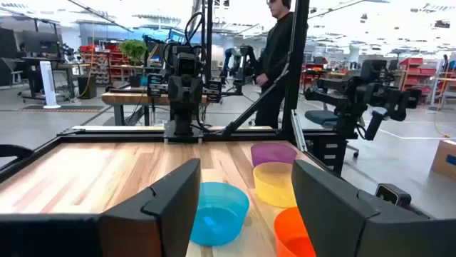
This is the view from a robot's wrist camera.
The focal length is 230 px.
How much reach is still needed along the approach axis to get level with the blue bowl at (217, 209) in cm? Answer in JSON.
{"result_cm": 23.9}
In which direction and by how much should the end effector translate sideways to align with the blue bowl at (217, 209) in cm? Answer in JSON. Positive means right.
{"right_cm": -3.2}
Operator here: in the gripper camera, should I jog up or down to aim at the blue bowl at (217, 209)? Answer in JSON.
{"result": "down"}
